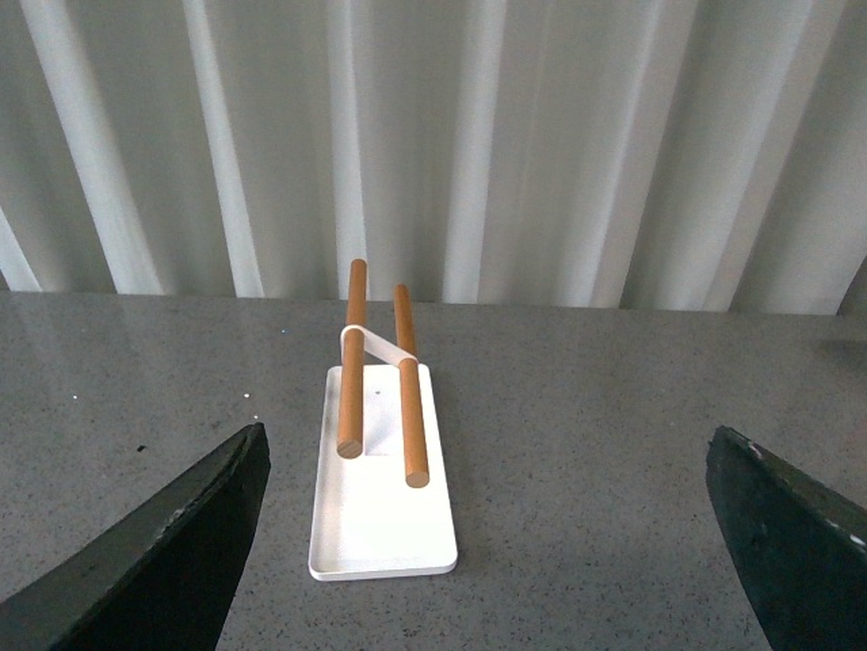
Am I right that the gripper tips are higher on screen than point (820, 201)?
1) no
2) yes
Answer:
1
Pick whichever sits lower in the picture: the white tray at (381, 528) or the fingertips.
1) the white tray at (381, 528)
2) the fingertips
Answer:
1
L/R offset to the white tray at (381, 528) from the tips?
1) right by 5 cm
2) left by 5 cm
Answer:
2
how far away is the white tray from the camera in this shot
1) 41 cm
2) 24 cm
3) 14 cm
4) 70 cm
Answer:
1
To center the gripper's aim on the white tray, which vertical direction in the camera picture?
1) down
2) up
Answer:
1
